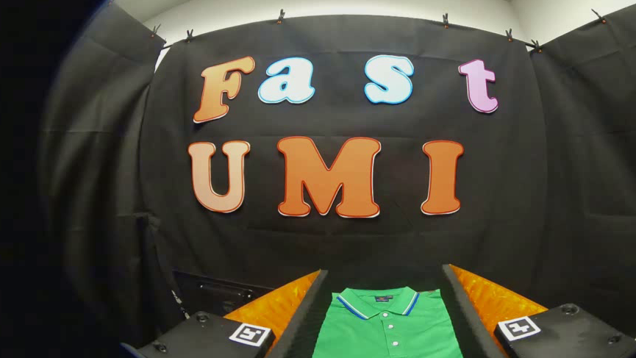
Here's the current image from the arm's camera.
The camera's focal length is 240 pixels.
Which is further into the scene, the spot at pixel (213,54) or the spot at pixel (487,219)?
the spot at pixel (213,54)
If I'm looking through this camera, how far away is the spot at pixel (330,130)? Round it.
33 inches
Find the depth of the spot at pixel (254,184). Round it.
35 inches
